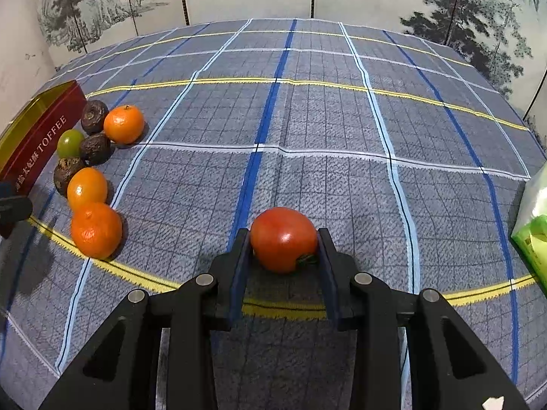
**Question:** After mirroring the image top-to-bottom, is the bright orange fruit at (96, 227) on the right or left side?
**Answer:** Left

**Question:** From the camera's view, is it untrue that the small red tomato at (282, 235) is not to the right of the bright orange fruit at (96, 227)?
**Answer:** Yes

